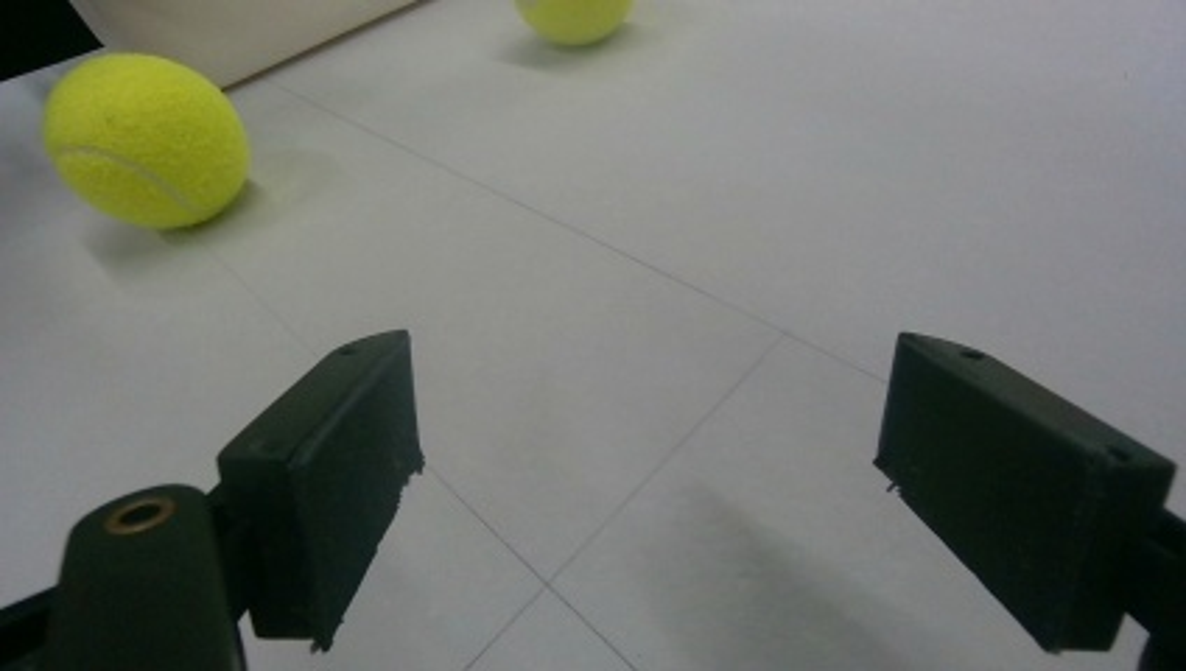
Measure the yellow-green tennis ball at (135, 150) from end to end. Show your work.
True size ≈ 6.3 cm
Endpoints: (86, 200), (206, 80)
Apparent size = √((206 − 86)² + (200 − 80)²) = 170 px
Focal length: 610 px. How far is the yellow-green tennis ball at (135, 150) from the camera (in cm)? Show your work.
Distance = focal length × true size ÷ apparent size = 610 × 6.3 ÷ 170 = 22.6 cm
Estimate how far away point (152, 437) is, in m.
0.179
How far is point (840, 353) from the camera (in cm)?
16.6
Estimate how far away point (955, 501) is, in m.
0.082
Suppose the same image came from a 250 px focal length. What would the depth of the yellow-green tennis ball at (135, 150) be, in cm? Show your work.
Distance = focal length × true size ÷ apparent size = 250 × 6.3 ÷ 170 = 9.3 cm
